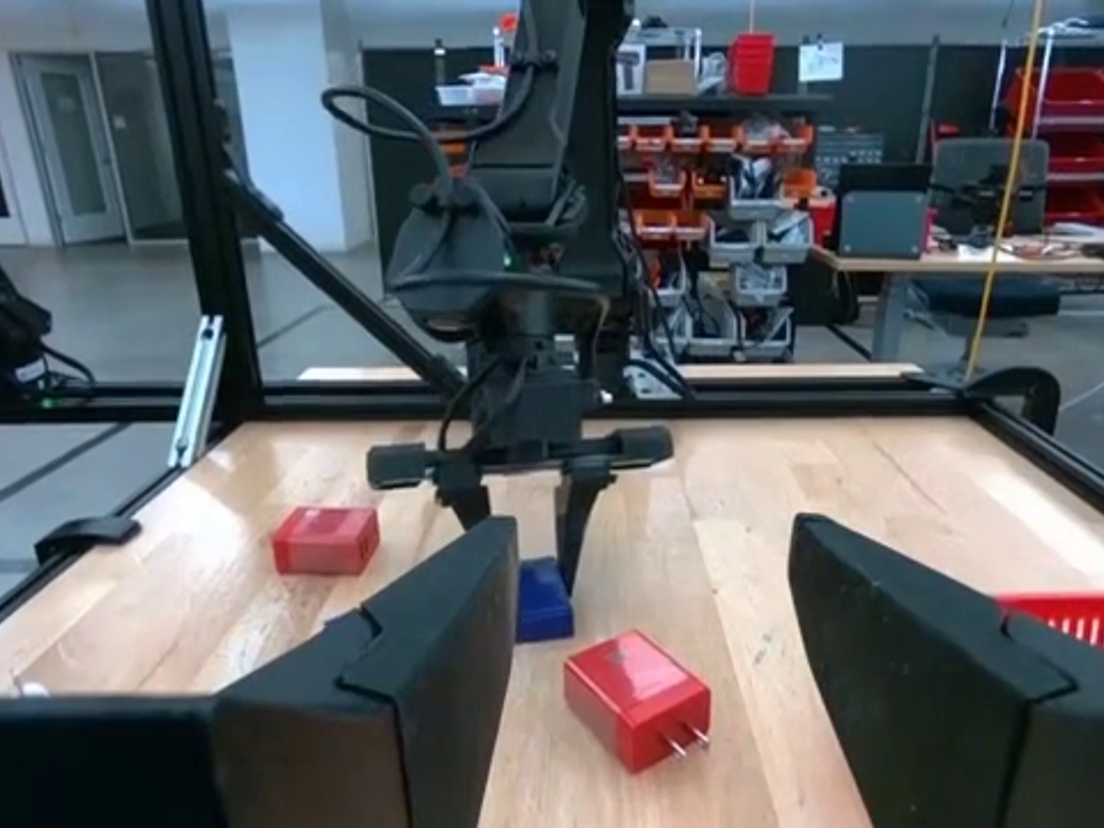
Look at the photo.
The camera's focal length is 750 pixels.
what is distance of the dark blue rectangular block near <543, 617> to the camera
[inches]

16.5 inches

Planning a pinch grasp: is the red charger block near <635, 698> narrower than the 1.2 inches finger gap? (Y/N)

N

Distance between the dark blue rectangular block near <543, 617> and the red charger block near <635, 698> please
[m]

0.097 metres

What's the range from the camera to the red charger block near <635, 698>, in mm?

333 millimetres

